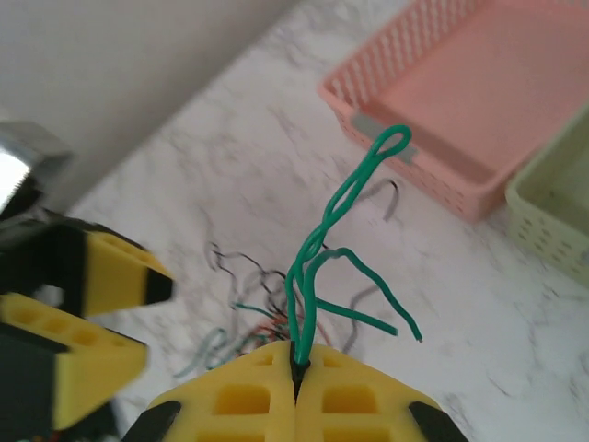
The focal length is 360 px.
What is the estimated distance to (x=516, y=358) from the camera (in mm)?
289

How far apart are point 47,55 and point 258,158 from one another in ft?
1.06

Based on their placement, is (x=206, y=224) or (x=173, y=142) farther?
(x=173, y=142)

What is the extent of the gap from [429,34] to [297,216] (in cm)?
27.1

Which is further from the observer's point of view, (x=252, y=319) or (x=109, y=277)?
(x=252, y=319)

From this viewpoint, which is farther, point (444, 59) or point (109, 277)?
point (444, 59)

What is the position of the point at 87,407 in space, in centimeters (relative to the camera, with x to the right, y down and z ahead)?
(-8.5, 7.6, 14.8)

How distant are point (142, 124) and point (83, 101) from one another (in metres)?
0.10

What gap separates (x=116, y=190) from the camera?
0.56m

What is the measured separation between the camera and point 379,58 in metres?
0.41

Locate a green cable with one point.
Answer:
(317, 239)

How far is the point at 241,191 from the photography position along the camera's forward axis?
18.54 inches

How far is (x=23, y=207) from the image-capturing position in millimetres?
181

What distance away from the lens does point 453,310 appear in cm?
32.1

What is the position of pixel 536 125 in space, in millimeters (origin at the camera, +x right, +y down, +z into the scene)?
(245, -100, 366)

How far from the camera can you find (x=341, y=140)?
1.478ft

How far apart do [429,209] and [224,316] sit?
246 millimetres

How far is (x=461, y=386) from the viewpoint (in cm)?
29.4
